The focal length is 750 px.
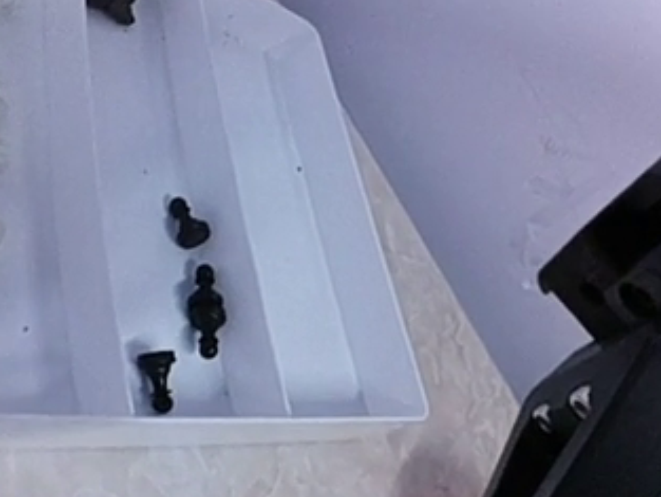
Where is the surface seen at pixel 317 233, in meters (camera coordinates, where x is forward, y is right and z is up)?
(0.438, -0.007, 0.009)

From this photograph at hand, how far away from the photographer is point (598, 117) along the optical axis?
548 mm

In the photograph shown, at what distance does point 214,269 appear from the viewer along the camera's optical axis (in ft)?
1.109

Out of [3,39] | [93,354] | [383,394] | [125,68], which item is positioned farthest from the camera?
[383,394]

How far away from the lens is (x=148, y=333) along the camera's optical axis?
0.302 meters

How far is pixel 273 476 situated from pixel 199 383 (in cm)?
5.5

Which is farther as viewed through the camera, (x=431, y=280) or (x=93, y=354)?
(x=431, y=280)

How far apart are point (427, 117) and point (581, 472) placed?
51.9cm

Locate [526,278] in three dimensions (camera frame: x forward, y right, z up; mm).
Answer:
(611, 164, -23)

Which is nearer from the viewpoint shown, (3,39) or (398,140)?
(3,39)

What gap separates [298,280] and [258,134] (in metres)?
0.094

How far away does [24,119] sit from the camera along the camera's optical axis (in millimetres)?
295

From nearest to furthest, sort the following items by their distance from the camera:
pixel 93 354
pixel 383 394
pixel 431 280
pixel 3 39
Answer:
pixel 93 354
pixel 3 39
pixel 383 394
pixel 431 280

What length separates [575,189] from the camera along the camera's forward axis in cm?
57.2

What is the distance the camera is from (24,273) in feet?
0.868

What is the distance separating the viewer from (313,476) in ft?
1.121

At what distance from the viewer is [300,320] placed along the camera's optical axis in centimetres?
39.0

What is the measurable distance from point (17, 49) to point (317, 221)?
0.202 meters

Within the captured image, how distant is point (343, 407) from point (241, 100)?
189mm

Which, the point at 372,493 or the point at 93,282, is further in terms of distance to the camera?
the point at 372,493

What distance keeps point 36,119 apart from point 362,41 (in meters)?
0.361

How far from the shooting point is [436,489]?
416 mm

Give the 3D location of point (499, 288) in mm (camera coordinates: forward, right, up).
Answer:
(624, 143, -33)
